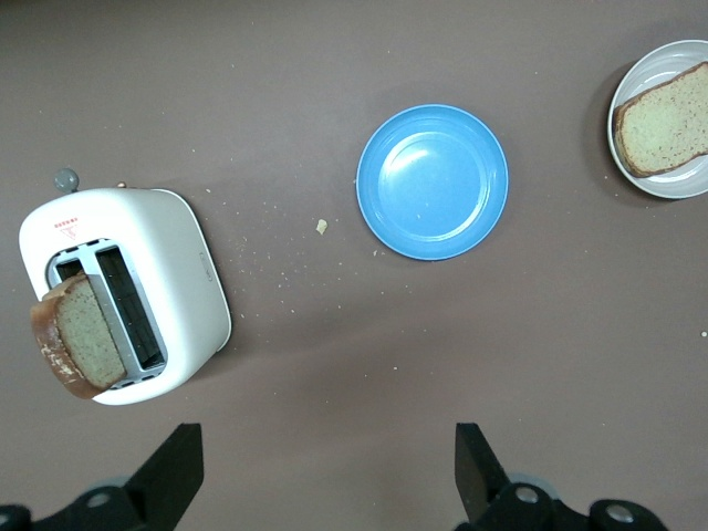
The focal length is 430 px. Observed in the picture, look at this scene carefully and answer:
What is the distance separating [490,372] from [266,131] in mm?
458

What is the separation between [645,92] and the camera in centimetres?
55.2

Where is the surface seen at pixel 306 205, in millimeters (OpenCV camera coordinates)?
(-68, -87, 577)

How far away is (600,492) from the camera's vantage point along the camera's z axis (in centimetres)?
64.9

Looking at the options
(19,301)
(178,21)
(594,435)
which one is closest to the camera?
(178,21)

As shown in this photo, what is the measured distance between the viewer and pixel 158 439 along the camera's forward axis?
0.618 metres

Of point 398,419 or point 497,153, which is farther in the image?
point 398,419

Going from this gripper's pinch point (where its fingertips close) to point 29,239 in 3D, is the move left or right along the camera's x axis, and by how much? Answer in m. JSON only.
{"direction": "left", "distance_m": 0.309}

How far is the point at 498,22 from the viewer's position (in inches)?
21.75

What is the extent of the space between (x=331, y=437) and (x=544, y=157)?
0.495 metres

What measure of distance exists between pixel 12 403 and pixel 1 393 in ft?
0.066

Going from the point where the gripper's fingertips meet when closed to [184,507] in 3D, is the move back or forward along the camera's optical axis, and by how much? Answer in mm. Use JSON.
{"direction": "back", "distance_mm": 32}

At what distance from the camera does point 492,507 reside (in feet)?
0.332

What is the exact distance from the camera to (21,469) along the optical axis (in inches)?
24.35

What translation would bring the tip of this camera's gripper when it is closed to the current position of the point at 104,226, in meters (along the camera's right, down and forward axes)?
(-0.236, -0.105, 0.249)

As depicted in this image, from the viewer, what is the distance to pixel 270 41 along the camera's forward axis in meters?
0.547

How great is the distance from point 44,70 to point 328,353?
52.1cm

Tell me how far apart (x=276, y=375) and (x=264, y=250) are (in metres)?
0.179

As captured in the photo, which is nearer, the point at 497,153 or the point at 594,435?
the point at 497,153

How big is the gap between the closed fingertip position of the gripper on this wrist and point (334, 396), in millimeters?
468

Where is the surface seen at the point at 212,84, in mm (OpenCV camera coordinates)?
(-187, -240, 552)

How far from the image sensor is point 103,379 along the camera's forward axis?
0.398 metres

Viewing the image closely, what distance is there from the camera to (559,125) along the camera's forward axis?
57.3cm

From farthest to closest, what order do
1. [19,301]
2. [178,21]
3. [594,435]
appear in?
1. [594,435]
2. [19,301]
3. [178,21]

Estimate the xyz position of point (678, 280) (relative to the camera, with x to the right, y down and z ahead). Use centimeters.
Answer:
(45.9, 1.5, 60.7)

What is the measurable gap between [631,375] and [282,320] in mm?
514
